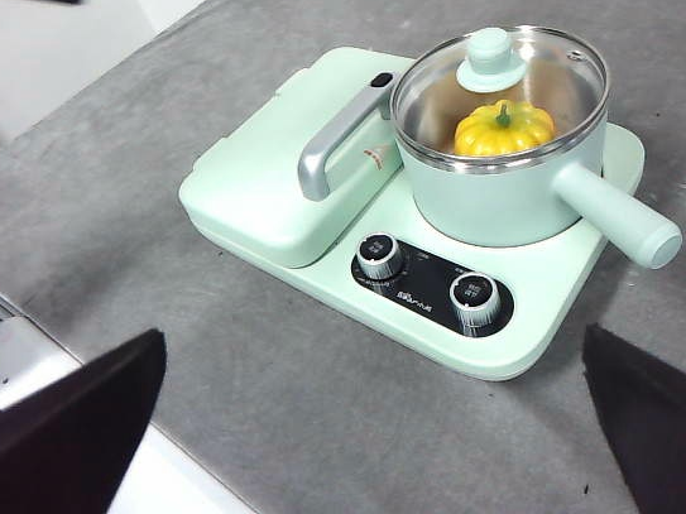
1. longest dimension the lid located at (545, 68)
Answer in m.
0.153
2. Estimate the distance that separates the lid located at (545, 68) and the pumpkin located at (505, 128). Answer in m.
0.053
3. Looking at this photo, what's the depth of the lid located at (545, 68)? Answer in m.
0.437
